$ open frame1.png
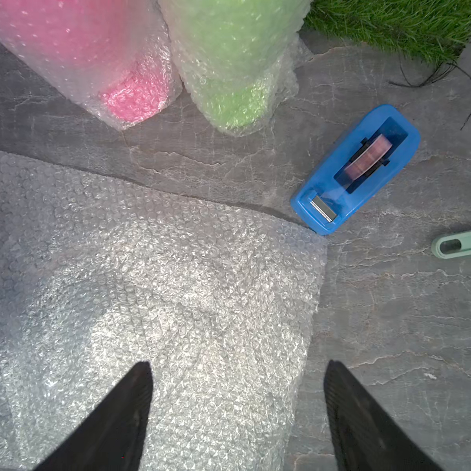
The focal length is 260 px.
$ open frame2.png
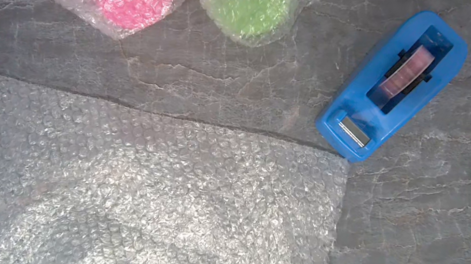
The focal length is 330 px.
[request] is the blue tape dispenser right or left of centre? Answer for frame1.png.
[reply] Right.
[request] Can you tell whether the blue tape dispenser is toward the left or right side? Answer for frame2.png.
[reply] Right.
